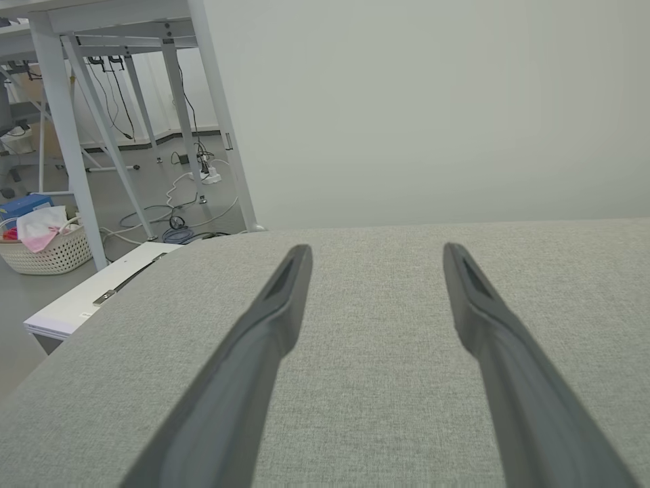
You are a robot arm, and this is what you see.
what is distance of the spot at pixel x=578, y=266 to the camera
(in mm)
The depth is 317 mm.
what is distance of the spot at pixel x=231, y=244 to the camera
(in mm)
The depth is 499 mm.
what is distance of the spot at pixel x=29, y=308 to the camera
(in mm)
The depth is 1146 mm.
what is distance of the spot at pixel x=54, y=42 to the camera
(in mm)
The depth is 851 mm.
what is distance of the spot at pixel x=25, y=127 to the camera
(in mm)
The depth is 2232 mm.
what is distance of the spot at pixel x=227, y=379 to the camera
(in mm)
The depth is 65 mm.
